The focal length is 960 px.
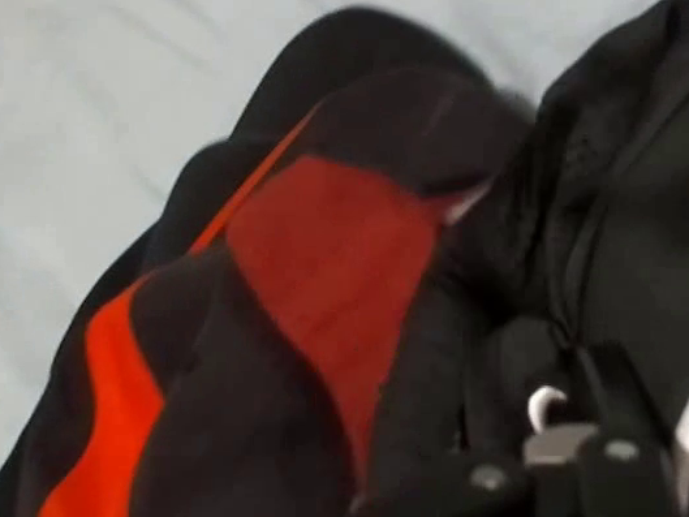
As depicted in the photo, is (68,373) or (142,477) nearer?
(142,477)

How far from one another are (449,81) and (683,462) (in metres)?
0.28

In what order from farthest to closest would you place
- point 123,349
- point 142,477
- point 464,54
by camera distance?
point 464,54, point 123,349, point 142,477

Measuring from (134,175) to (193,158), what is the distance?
5.7cm

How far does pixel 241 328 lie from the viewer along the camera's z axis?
32.6 cm

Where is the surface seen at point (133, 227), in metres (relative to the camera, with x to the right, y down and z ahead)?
(-0.106, -0.015, 0.509)

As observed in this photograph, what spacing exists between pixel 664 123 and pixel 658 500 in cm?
7.8

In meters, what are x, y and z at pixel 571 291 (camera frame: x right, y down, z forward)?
(0.039, 0.006, 0.162)

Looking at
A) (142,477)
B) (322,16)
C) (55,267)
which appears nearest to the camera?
(142,477)

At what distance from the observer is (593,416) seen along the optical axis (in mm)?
140

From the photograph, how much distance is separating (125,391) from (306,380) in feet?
0.28

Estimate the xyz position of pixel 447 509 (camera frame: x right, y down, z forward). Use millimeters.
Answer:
(12, 30, 111)

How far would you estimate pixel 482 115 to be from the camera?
0.37 metres

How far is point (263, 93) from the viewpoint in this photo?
47.6cm

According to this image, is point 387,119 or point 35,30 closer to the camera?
point 387,119

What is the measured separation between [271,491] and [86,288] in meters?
0.26

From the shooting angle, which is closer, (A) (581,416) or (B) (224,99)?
(A) (581,416)

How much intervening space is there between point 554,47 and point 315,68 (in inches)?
4.43

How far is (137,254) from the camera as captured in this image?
0.50m

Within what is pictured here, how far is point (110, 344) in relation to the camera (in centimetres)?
38.2

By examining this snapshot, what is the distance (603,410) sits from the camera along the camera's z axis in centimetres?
13.8

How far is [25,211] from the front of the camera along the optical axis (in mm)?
553

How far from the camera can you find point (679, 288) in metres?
0.14
